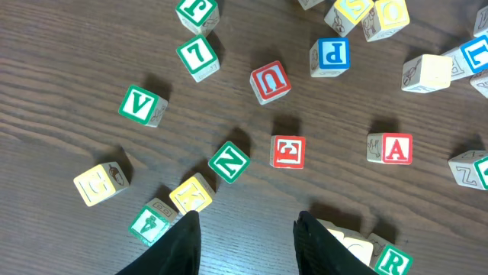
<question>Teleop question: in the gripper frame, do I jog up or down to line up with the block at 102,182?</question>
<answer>down</answer>
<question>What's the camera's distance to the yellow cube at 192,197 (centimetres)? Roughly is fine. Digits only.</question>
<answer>23</answer>
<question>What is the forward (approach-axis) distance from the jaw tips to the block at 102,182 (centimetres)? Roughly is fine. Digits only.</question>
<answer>12</answer>
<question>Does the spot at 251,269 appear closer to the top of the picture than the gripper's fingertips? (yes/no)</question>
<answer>no</answer>
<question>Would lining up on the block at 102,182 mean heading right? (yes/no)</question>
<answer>no</answer>
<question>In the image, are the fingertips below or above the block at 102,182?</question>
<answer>below</answer>
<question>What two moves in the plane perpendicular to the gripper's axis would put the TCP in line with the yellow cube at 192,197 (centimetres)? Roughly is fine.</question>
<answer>left 5, down 8</answer>
